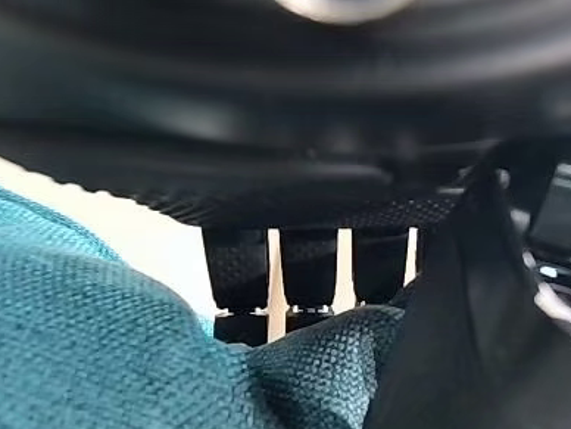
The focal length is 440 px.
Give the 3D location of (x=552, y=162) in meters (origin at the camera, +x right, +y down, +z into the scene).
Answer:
(0.036, -0.007, 0.058)

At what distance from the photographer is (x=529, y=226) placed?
0.196ft

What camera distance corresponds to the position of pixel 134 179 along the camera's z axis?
7.3cm

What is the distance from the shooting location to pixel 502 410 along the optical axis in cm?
5.4

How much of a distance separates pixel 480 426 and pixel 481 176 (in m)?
0.036

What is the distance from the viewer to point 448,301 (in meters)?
0.063

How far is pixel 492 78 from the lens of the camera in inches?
2.05

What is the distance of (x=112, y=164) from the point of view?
71 millimetres

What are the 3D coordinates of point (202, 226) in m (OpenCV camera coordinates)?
(-0.014, 0.002, 0.079)

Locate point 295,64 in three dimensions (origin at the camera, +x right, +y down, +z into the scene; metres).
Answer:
(0.001, -0.017, 0.055)

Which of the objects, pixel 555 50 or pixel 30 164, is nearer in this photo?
pixel 555 50

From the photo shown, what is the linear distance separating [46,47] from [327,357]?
0.055 metres

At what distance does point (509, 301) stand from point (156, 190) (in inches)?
2.19

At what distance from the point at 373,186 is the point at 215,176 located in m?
0.024

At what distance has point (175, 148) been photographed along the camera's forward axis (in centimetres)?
6.7

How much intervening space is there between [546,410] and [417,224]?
40 mm

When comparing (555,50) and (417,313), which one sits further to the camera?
(417,313)

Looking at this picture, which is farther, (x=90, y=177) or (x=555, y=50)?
(x=90, y=177)

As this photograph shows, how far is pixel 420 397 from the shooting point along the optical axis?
0.066 meters

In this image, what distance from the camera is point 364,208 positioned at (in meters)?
0.079
